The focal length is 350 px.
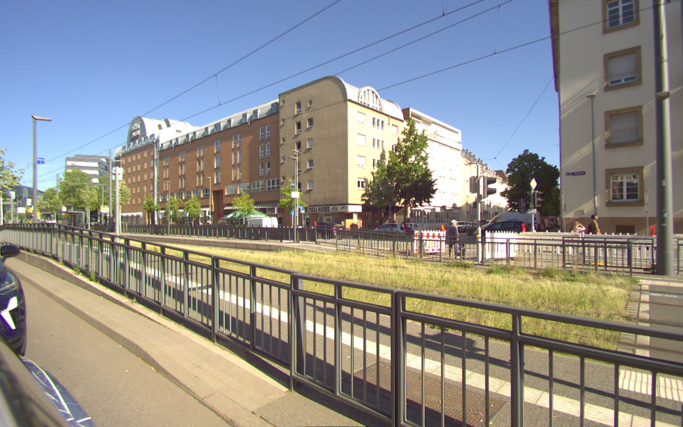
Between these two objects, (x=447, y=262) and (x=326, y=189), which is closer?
(x=447, y=262)

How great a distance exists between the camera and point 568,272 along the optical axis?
9.15 meters

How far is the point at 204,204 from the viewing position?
2657 inches

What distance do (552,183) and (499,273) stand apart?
52.2 meters

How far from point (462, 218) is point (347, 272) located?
2562 inches

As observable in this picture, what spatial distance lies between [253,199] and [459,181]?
40410mm

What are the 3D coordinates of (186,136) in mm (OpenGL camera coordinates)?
(-30589, 15031, -72554)

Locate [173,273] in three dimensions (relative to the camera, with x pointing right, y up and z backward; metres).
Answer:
(-3.63, -1.33, -7.92)

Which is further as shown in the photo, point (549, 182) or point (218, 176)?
point (218, 176)

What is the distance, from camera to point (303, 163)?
4797 cm

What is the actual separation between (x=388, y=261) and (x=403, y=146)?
35199mm

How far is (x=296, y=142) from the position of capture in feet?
161

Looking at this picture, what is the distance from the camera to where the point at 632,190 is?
896 inches

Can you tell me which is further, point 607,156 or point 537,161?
point 537,161

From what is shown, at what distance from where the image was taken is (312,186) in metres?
47.2

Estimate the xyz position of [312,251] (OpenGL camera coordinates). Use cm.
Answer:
(-102, -163, -1541)

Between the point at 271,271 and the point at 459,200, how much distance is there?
65.4 m

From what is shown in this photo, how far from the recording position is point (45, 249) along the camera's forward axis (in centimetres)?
1012

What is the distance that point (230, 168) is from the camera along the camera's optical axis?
61505 mm

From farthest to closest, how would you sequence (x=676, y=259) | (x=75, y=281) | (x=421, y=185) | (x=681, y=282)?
(x=421, y=185), (x=676, y=259), (x=681, y=282), (x=75, y=281)

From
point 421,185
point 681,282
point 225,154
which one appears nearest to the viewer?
point 681,282

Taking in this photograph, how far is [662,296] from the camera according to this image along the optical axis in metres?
6.81

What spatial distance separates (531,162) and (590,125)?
115 feet
